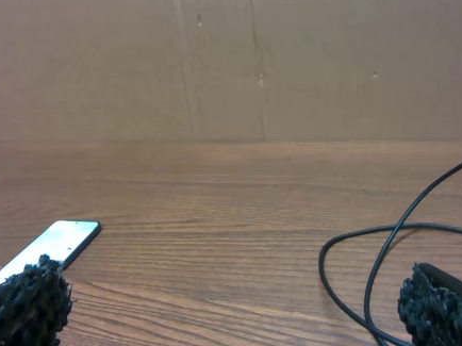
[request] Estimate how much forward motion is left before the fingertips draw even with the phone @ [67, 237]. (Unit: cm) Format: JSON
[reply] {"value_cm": 27.6}
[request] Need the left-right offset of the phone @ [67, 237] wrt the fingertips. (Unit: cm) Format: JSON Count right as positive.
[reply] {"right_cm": -22.3}
